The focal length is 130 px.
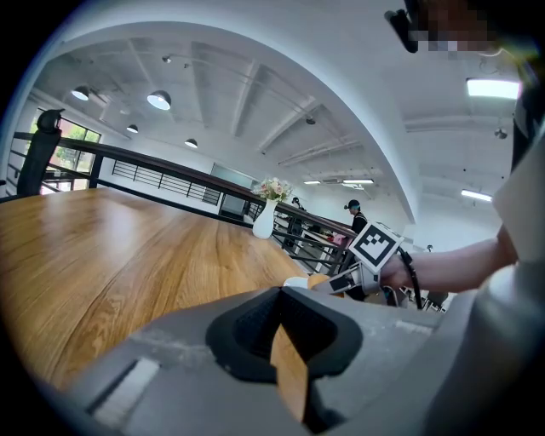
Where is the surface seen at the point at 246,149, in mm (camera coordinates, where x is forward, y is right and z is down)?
(5186, -1247, -3175)

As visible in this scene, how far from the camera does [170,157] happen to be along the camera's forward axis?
400.8 cm

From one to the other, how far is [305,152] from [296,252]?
12.047 ft

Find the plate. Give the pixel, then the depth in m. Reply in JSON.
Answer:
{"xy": [297, 282], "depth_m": 0.341}

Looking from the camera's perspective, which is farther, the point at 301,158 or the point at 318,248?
the point at 301,158

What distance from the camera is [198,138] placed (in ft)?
14.12

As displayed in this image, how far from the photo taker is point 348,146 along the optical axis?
113.04 inches

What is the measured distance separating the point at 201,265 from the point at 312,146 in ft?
15.64

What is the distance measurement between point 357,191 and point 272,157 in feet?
13.42

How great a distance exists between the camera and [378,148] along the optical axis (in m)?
1.23

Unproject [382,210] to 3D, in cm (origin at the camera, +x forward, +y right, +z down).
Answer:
(387.5, 395.7, -37.2)

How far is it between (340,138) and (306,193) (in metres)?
3.42

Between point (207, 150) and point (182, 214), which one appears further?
point (207, 150)

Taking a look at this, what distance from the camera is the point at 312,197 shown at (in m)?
6.10

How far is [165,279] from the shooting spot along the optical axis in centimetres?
18.0

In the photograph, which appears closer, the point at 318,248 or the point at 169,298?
the point at 169,298

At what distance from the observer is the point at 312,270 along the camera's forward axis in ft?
7.06

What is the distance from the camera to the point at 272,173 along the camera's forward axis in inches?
229.93
